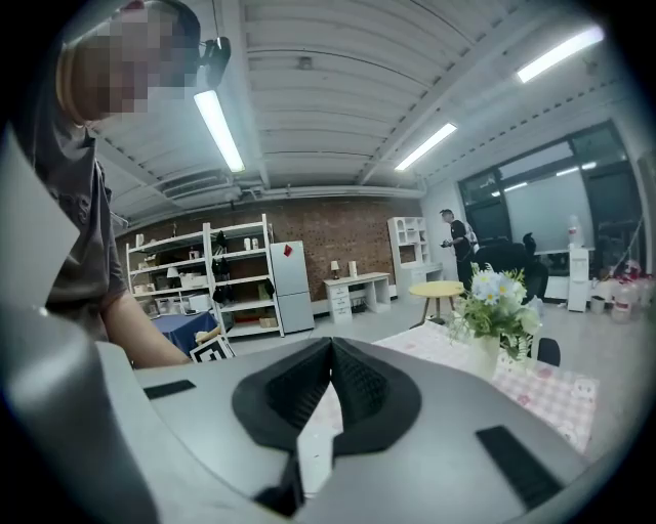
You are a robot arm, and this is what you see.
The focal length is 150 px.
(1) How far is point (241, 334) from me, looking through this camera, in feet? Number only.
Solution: 7
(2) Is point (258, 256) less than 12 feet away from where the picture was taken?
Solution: Yes
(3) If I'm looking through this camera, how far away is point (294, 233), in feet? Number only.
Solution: 10
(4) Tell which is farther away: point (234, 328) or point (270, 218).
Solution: point (270, 218)
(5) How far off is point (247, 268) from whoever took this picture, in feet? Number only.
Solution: 9
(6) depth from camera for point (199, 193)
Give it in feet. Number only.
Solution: 7
